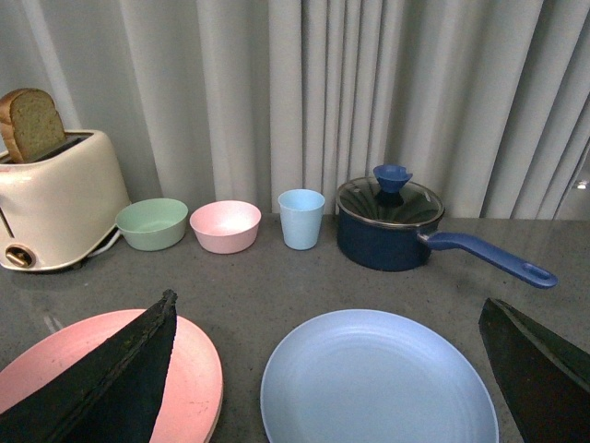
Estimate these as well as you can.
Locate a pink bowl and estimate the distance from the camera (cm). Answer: [225, 226], 66.3cm
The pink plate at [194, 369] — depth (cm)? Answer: The depth is 38.6cm.
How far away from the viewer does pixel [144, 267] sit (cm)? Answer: It's roughly 57.5cm from the lens.
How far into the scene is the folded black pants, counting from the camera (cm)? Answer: No folded black pants in view, so I can't say.
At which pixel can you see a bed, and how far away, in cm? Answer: This image doesn't seem to have a bed in it.
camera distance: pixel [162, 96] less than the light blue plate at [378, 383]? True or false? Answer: false
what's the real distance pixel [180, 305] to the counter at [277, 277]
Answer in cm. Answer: The distance is about 14.4cm.
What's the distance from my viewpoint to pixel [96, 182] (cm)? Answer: Maybe 59.3cm.
